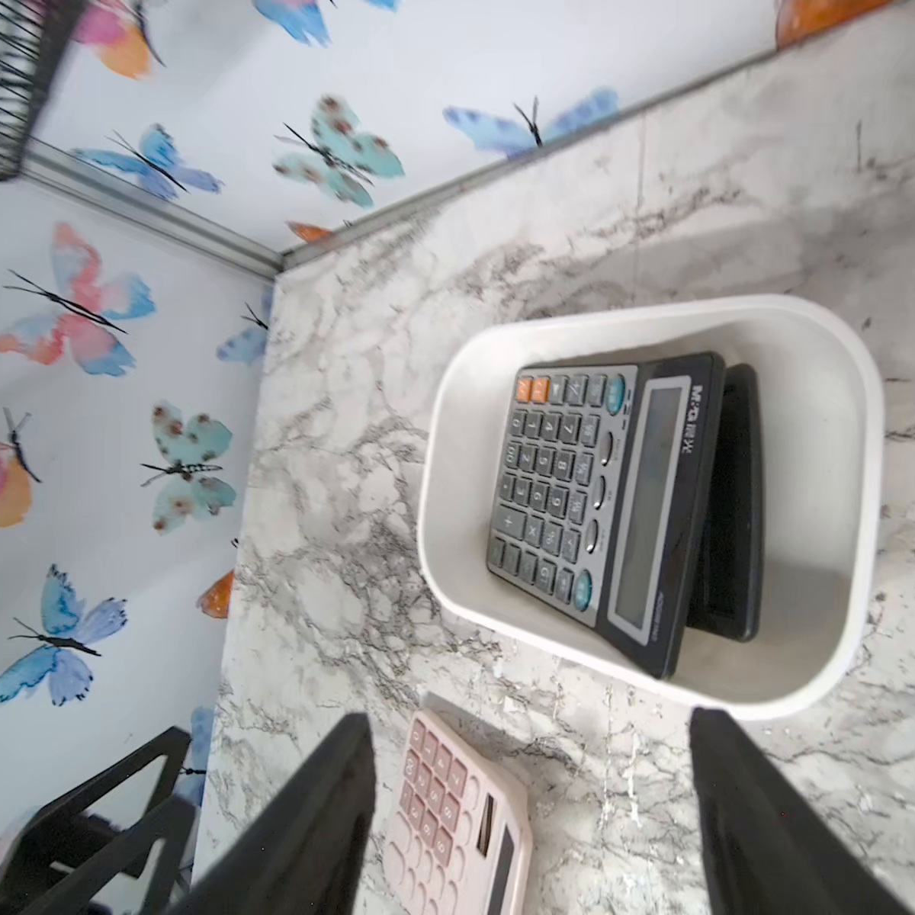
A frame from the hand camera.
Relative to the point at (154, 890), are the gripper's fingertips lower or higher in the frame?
Higher

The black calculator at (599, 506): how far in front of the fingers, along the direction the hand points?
About 15.3 cm

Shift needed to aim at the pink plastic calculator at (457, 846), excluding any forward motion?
Left by 4.0 cm, down by 26.5 cm

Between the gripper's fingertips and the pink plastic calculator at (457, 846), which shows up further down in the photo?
The pink plastic calculator at (457, 846)

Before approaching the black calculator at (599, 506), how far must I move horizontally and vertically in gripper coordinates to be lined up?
Right by 3.9 cm, down by 4.6 cm

